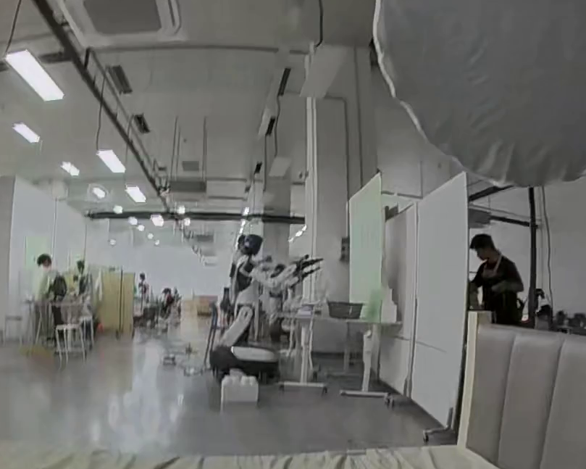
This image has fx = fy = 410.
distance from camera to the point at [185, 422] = 2.67 m
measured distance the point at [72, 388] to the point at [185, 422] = 1.46 m
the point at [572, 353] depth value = 0.73 m
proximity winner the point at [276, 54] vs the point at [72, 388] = the point at [72, 388]
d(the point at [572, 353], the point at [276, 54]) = 6.50 m
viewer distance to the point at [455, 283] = 2.76 m
